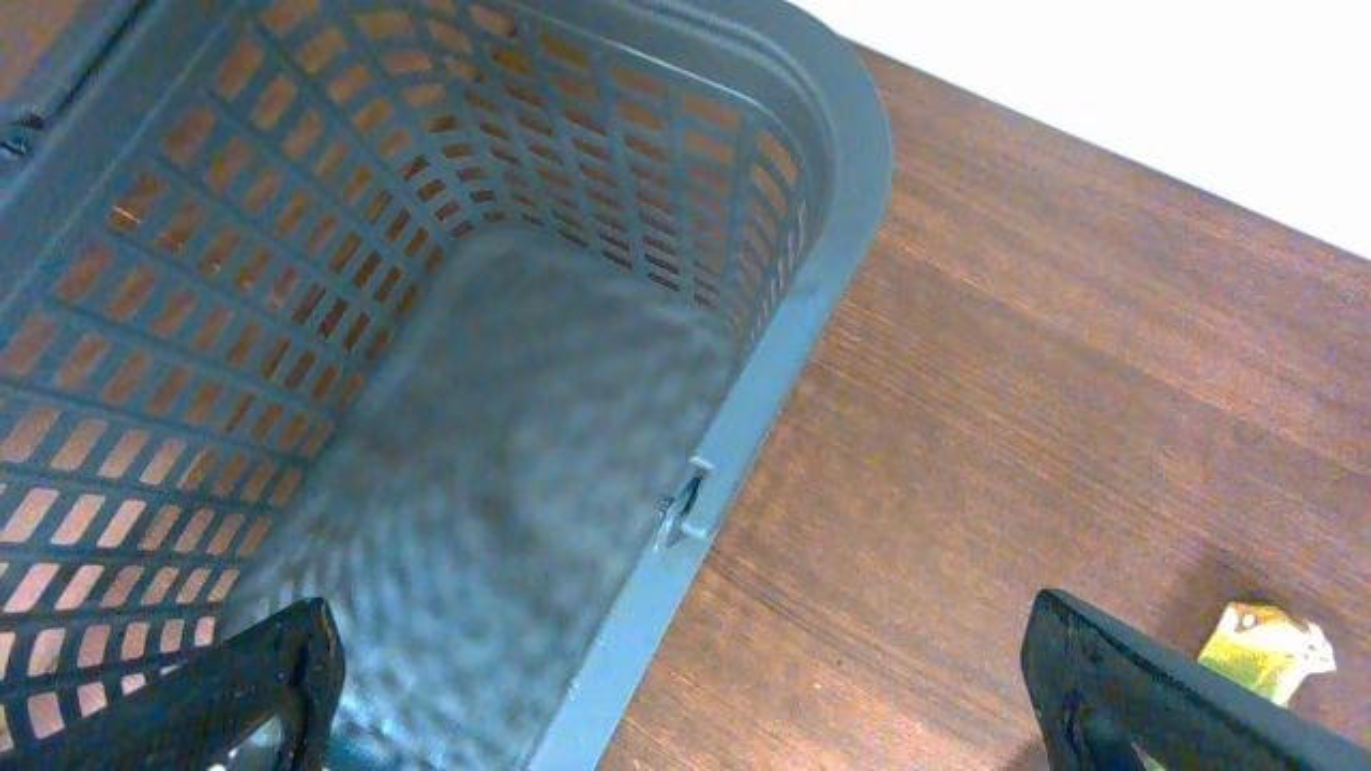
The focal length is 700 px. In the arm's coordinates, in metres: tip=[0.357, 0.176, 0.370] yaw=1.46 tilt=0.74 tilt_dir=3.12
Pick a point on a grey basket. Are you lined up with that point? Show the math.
Grey basket: at (834, 150)
Where the gripper would land if lowered straight down: (731, 595)
Offset right in the image ≈ 0.038 m
Offset up in the image ≈ 0.139 m
Image right, in the arm's axes = (cos(yaw), sin(yaw)) = (cos(1.46), sin(1.46)) = (0.111, 0.994)
Image up, in the arm's axes = (-sin(yaw), cos(yaw)) = (-0.994, 0.111)
Move = offset right × image right + offset up × image up = 0.038 × (0.111, 0.994) + 0.139 × (-0.994, 0.111) = (-0.134, 0.053) m
Target = tip + move = (0.357, 0.176) + (-0.134, 0.053) = (0.223, 0.229) m
Distance to move = √((-0.134)² + 0.053²) = 0.144 m
Lined up (within 0.02 m)? 0.144 ≥ 0.02, so no
